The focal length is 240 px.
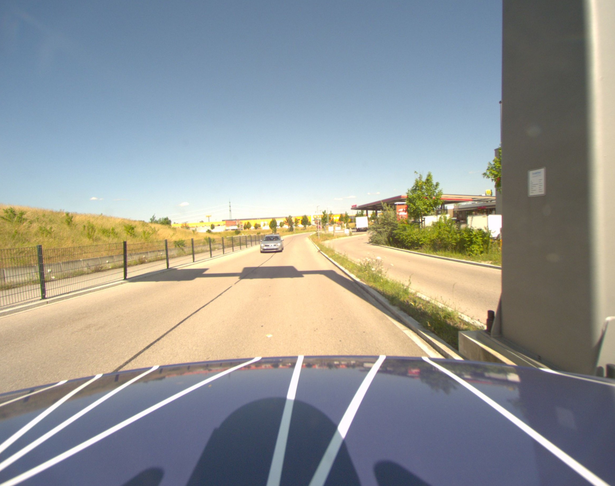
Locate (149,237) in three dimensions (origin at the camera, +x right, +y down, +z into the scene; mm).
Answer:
(-17438, -634, 26085)

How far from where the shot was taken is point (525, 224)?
2.07 meters

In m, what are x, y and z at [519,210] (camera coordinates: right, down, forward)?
(1.79, -0.28, 2.09)

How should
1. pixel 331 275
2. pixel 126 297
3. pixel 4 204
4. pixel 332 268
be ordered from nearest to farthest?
pixel 126 297
pixel 331 275
pixel 332 268
pixel 4 204

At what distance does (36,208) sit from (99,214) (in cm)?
894

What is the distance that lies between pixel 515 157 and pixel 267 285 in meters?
6.83

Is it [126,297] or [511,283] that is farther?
[126,297]

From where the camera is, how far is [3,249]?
1315cm

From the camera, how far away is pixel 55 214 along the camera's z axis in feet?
75.8

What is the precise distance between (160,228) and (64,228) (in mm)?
16581

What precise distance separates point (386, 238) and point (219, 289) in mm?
15464

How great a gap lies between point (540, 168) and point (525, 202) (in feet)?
0.97

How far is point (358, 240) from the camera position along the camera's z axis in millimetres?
30372

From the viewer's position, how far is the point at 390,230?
20.7 metres

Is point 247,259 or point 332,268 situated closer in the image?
point 332,268

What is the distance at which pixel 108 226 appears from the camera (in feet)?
78.2

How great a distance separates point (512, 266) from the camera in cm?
220

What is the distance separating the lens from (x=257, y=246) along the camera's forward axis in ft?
95.2

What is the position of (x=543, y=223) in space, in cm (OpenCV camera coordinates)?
(179, -15, 189)

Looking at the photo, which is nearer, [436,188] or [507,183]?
[507,183]

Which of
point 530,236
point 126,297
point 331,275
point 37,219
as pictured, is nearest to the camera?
point 530,236

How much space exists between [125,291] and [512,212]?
932 cm

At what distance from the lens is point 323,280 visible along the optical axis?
8.51 m
